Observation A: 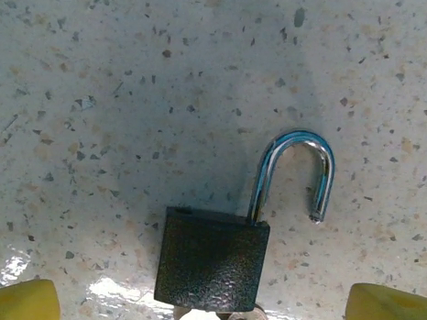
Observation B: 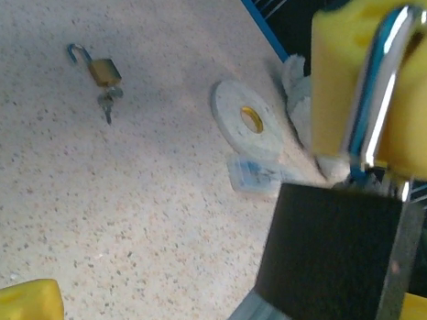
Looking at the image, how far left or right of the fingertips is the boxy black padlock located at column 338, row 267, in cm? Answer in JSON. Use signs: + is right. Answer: {"right_cm": 2.5}
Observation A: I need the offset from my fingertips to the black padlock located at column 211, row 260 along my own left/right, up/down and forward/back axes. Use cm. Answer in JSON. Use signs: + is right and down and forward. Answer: {"right_cm": 0.3, "down_cm": -0.2, "forward_cm": 1.4}
